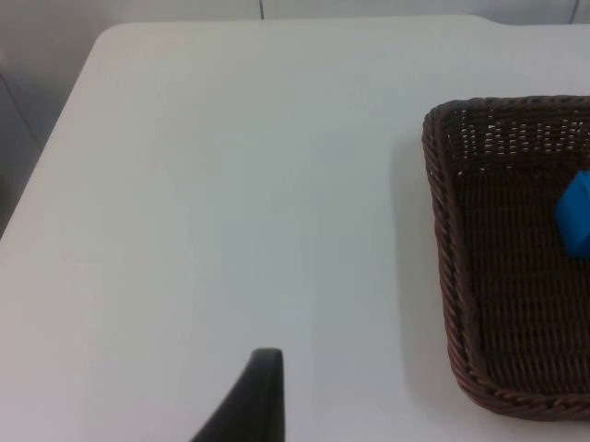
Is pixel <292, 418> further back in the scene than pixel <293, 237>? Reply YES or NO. NO
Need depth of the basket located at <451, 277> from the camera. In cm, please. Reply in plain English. Along the camera's viewing axis, the basket located at <451, 277> is 39.2 centimeters out.
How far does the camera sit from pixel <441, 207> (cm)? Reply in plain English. The range from the camera to pixel <441, 207> is 43.3 centimeters.
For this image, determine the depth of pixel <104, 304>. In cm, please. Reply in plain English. Measured from the camera, pixel <104, 304> is 46.6 centimeters away.
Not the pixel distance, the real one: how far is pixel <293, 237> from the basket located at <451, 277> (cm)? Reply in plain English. The distance of pixel <293, 237> from the basket located at <451, 277> is about 15.9 centimeters.
